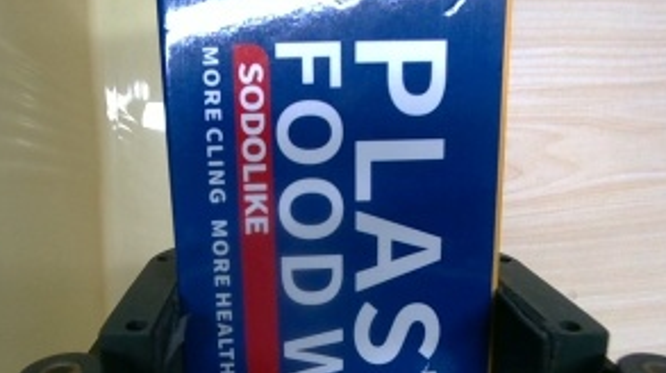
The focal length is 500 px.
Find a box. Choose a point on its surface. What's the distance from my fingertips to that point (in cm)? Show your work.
Where the fingertips would meet: pixel (321, 283), depth ~ 11.4 cm
Box: pixel (335, 73), depth ~ 7.5 cm
Ahead = object depth - fingertip depth = 7.5 - 11.4 = -3.9 cm
Right of the fingertips ~ -0.1 cm
Down from the fingertips ~ -3.4 cm
Straight-line distance = sqrt(ahead**2 + right**2 + down**2) = sqrt((-3.9)**2 + (-0.1)**2 + (-3.4)**2) = 5.2 cm
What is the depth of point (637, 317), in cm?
34.8
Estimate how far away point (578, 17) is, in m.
0.317
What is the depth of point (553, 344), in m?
0.072
